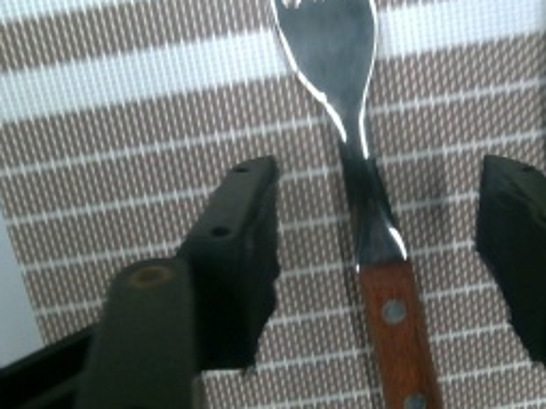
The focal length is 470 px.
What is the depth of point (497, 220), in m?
0.09
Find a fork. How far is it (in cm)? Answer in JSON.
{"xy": [325, 16], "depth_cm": 10.9}
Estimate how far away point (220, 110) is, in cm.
11.4
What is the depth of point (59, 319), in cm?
12.5
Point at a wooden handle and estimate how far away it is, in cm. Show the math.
Position in the image: (411, 392)
Endpoints: (375, 349), (426, 339)
Apparent size = sqrt((426 - 375)^2 + (349 - 339)^2) = 52 px
Real size: about 1.3 cm
Depth = focal length * real size / apparent size = 470 * 1.3 / 52 = 11.8 cm
